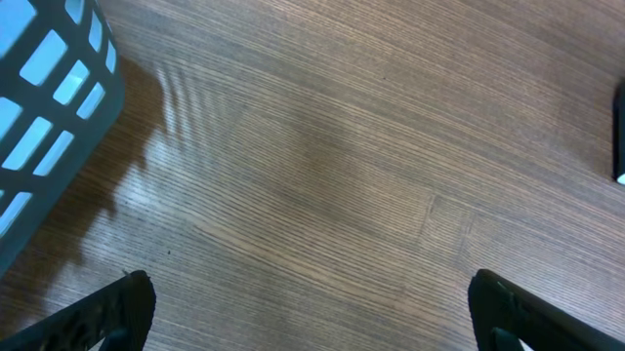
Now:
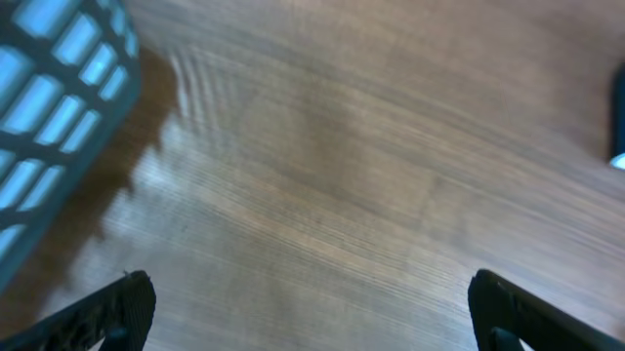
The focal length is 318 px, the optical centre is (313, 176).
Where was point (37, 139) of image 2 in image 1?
[5, 164]
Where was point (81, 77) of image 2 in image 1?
[56, 97]
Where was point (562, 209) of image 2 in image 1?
[565, 227]
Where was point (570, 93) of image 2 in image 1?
[573, 106]
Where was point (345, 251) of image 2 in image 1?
[339, 274]
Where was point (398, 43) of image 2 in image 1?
[395, 55]
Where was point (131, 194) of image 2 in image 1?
[113, 215]
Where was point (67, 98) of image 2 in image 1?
[40, 120]
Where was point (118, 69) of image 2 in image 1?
[97, 86]
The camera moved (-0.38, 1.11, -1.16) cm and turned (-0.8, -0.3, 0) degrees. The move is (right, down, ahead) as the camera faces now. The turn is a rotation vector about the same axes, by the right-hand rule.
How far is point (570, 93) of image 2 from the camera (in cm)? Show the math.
In image 1: (573, 106)
Lens distortion: small
Corrected for the turn = (573, 106) rotated by (0.8, 0.3, 0) degrees = (577, 101)
Disparity in y = 101 − 93 = 8 px, too small to triangulate
Estimated depth ≈ 30.3 cm
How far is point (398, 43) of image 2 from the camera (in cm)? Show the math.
In image 1: (395, 55)
Lens distortion: small
Corrected for the turn = (395, 55) rotated by (0.8, 0.3, 0) degrees = (397, 50)
Disparity in y = 50 − 43 = 7 px, too small to triangulate
Estimated depth ≈ 28.3 cm
